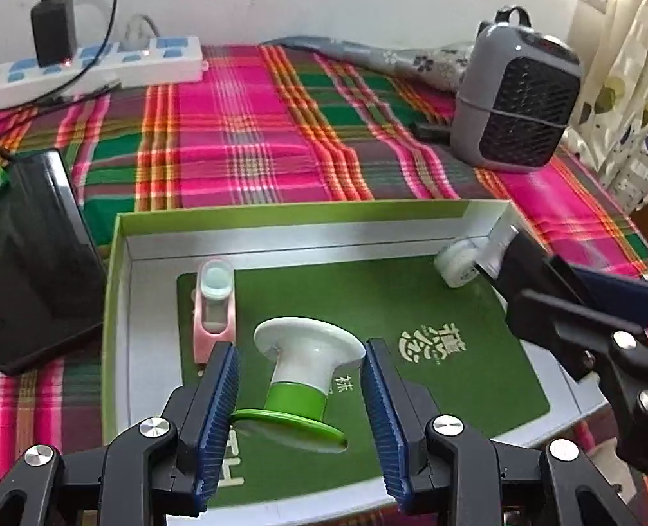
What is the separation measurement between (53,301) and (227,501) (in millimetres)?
125

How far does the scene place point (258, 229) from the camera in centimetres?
20.3

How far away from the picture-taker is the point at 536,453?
7.3 centimetres

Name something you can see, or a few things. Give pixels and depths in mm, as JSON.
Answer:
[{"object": "shallow green-rimmed box", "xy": [118, 300], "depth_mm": 158}, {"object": "black charger", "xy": [53, 30], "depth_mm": 257}]

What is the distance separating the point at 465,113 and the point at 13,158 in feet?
1.147

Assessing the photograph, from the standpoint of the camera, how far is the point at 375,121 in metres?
0.351

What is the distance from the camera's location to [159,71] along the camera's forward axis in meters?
0.318

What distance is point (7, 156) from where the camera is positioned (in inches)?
8.15

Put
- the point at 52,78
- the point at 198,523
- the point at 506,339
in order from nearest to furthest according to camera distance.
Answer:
the point at 198,523 → the point at 506,339 → the point at 52,78

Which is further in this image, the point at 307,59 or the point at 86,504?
the point at 307,59

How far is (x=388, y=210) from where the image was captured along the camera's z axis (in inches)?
8.63

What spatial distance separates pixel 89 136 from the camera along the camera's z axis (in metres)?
0.259

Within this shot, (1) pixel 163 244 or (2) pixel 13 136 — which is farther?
(2) pixel 13 136

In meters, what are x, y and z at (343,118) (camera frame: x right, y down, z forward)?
(0.019, -0.130, 0.341)

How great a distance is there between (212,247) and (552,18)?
25.98 inches

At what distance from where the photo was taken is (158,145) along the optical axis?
0.843 feet

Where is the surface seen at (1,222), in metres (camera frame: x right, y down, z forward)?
(-0.193, -0.023, 0.180)

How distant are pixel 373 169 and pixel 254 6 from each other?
11.51 inches
